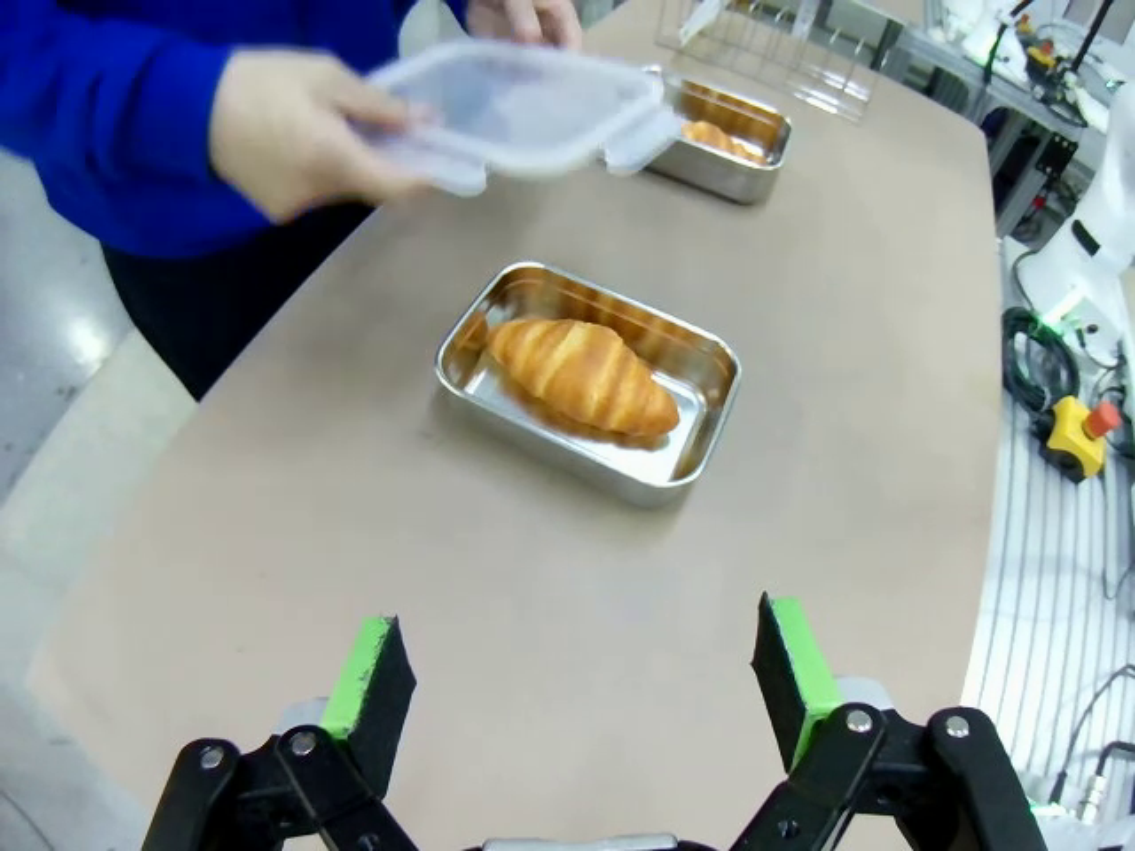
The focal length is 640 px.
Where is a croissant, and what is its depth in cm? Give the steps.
Position in the image: (573, 364)
Opposite edges: (507, 321), (673, 427)
Size in pixels = √((673 - 507)² + (427 - 321)²) = 197 px
Real size ≈ 13.9 cm
Depth = focal length × real size / size in pixels = 640 × 13.9 / 197 = 45.2 cm
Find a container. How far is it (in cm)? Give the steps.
Position in the image: (692, 362)
Opposite edges: (546, 459), (627, 298)
Size in pixels = √((627 - 546)² + (459 - 298)²) = 180 px
Real size ≈ 12.7 cm
Depth = focal length × real size / size in pixels = 640 × 12.7 / 180 = 45.2 cm
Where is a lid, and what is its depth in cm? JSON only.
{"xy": [554, 133], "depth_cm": 32.9}
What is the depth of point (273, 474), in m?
0.41
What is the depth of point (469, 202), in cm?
55.9
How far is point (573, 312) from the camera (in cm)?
46.5
